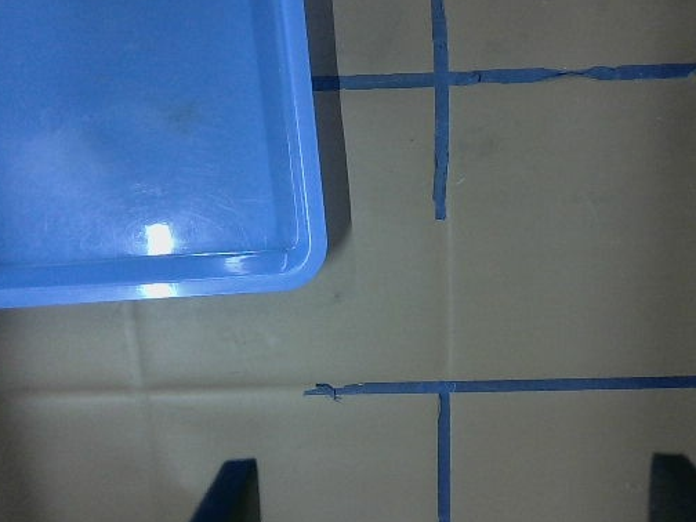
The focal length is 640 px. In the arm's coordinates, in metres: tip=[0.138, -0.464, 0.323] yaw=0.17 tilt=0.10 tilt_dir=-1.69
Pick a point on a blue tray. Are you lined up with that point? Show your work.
Blue tray: pixel (138, 142)
Where the gripper would land: (432, 233)
Gap right in the picture ≈ -0.214 m
Gap up in the picture ≈ 0.072 m
Picture right, in the arm's axes = (cos(yaw), sin(yaw)) = (cos(0.17), sin(0.17)) = (0.986, 0.169)
Picture up, in the arm's axes = (-sin(yaw), cos(yaw)) = (-0.169, 0.986)
Move = gap right × picture right + gap up × picture up = -0.214 × (0.986, 0.169) + 0.072 × (-0.169, 0.986) = (-0.223, 0.035) m
Target = tip + move = (0.138, -0.464) + (-0.223, 0.035) = (-0.085, -0.429) m
Distance to move = √((-0.223)² + 0.035²) = 0.226 m
Lined up (within 0.02 m)? 0.226 ≥ 0.02, so no
